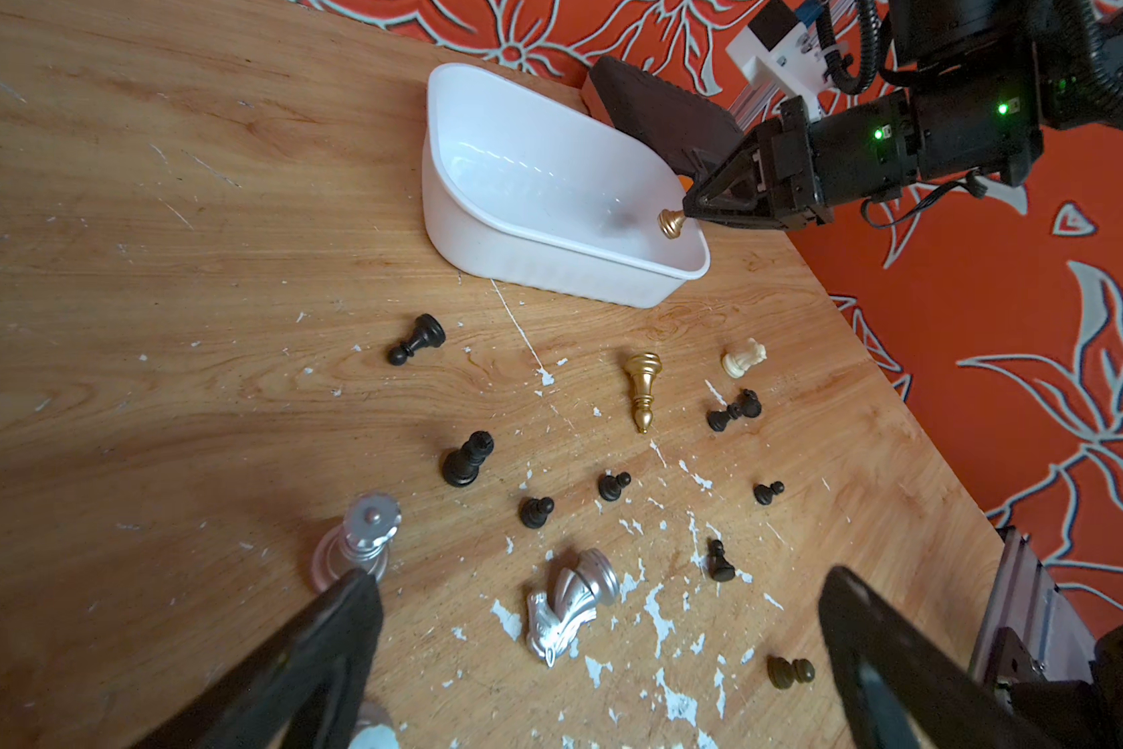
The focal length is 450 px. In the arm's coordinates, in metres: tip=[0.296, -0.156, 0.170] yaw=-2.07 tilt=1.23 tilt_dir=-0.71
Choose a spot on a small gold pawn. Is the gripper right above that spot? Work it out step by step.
Small gold pawn: at (645, 365)
Spot straight below the gripper: (417, 670)
Error right in the picture ≈ 0.119 m
Error up in the picture ≈ 0.185 m
Picture right, in the arm's axes = (cos(yaw), sin(yaw)) = (cos(-2.07), sin(-2.07)) = (-0.479, -0.878)
Picture up, in the arm's axes = (-sin(yaw), cos(yaw)) = (0.878, -0.479)
Move = error right · picture right + error up · picture up = 0.119 · (-0.479, -0.878) + 0.185 · (0.878, -0.479) = (0.105, -0.193) m
New position = tip + move = (0.296, -0.156) + (0.105, -0.193) = (0.401, -0.349) m
Length of the move = √(0.105² + (-0.193)²) = 0.220 m
Lined up (within 0.02 m)? 0.220 ≥ 0.02, so no
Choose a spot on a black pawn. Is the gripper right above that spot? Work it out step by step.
Black pawn: at (426, 337)
Spot straight below the gripper: (417, 670)
Error right in the picture ≈ -0.038 m
Error up in the picture ≈ 0.150 m
Picture right, in the arm's axes = (cos(yaw), sin(yaw)) = (cos(-2.07), sin(-2.07)) = (-0.479, -0.878)
Picture up, in the arm's axes = (-sin(yaw), cos(yaw)) = (0.878, -0.479)
Move = error right · picture right + error up · picture up = -0.038 · (-0.479, -0.878) + 0.150 · (0.878, -0.479) = (0.150, -0.038) m
New position = tip + move = (0.296, -0.156) + (0.150, -0.038) = (0.446, -0.194) m
Length of the move = √(0.150² + (-0.038)²) = 0.155 m
Lined up (within 0.02 m)? 0.155 ≥ 0.02, so no
